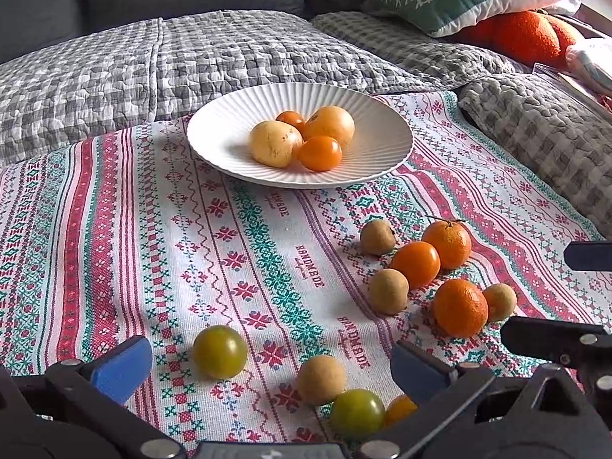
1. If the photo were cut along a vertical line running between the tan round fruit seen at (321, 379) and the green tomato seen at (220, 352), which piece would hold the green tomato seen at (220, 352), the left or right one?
left
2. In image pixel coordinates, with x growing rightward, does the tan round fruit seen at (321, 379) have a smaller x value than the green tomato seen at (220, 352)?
no
